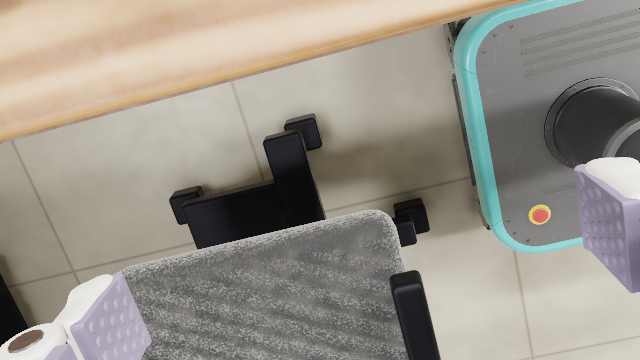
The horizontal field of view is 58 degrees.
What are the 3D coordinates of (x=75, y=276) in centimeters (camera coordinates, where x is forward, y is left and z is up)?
(161.8, 69.0, -27.2)

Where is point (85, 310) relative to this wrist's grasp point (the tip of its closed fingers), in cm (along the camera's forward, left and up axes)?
(-1.3, 6.2, -1.0)

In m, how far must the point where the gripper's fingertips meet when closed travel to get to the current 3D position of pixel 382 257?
0.811

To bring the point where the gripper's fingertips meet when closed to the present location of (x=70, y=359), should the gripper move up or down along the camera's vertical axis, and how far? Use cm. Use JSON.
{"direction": "down", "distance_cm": 1.8}

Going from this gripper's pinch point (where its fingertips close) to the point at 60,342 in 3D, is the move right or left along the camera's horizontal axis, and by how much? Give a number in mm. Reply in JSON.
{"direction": "left", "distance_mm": 64}

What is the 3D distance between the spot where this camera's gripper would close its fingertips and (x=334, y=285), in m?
0.832

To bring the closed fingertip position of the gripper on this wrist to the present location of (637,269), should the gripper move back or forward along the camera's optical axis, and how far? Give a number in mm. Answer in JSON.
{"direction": "back", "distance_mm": 28}

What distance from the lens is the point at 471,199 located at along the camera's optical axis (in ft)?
4.938

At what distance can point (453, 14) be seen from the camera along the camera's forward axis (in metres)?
0.629

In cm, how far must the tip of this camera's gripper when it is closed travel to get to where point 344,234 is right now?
79.6

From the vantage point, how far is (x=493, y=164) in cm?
121.9

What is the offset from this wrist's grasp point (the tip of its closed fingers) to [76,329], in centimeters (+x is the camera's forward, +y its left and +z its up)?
(-1.9, 6.2, -1.4)

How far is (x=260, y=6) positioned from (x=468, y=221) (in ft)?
3.460

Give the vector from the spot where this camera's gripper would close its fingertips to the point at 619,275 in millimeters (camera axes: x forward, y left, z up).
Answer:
(-24, -58, 0)

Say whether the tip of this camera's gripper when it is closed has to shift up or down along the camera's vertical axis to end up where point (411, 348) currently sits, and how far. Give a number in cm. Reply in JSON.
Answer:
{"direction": "down", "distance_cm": 24.0}

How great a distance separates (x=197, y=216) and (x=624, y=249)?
134.4 centimetres

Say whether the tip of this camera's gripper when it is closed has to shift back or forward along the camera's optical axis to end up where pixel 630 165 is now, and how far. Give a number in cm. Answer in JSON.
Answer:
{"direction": "back", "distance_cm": 2.1}

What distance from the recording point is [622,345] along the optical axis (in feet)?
5.415

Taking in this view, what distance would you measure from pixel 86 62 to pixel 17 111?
10.7cm

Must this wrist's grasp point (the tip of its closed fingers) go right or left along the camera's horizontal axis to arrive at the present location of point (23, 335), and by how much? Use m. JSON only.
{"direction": "left", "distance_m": 0.074}
